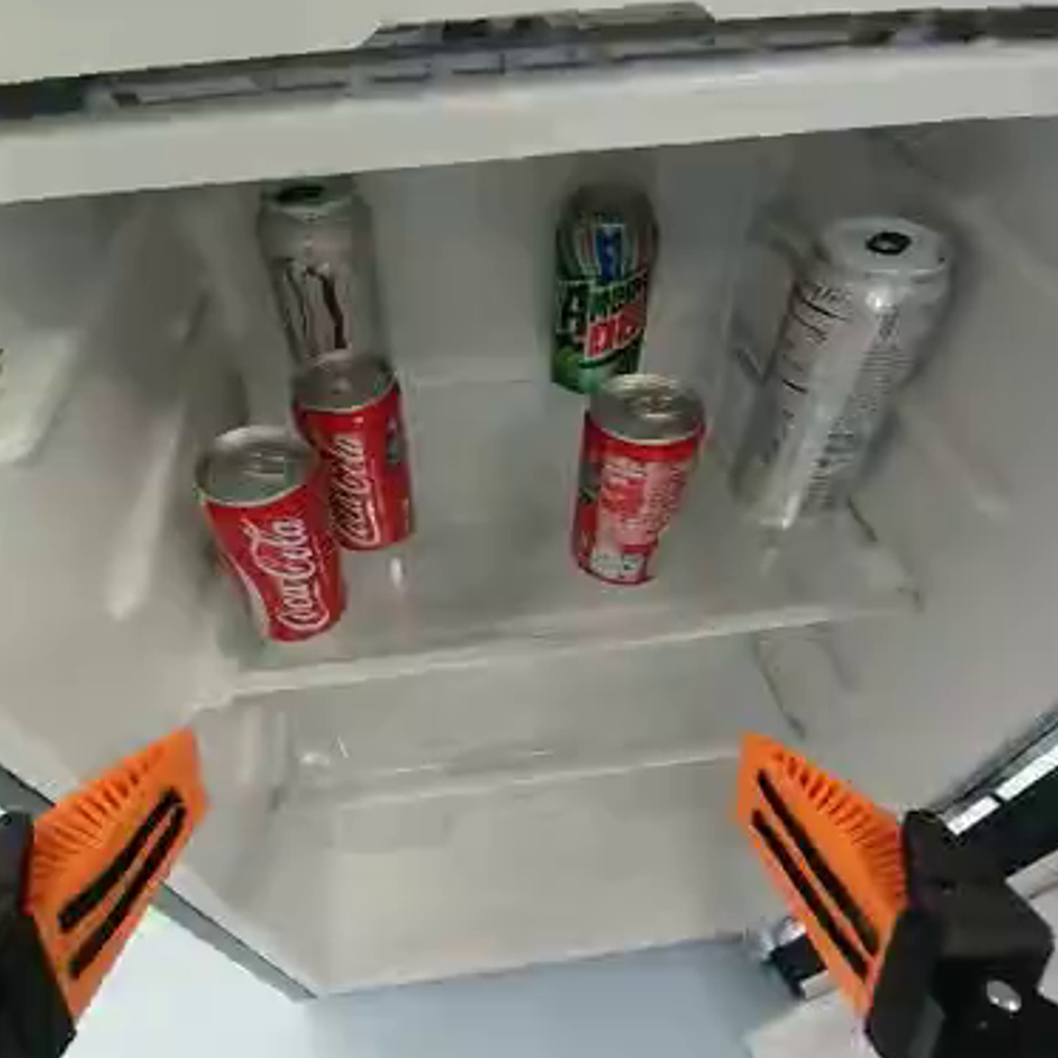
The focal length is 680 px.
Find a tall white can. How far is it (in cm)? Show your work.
Position in the image: (843, 370)
Endpoints: (776, 344), (895, 396)
Apparent size = sqrt((895 - 776)**2 + (396 - 344)**2) = 130 px
Actual size ~ 6.2 cm
Distance from the camera = focal length * actual size / apparent size = 680 * 6.2 / 130 = 32.4 cm
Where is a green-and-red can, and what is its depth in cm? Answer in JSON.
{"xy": [602, 285], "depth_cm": 42.9}
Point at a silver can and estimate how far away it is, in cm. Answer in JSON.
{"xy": [319, 273], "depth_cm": 37.9}
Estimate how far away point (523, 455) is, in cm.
56.8
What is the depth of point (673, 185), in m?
0.45
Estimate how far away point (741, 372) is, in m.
0.51
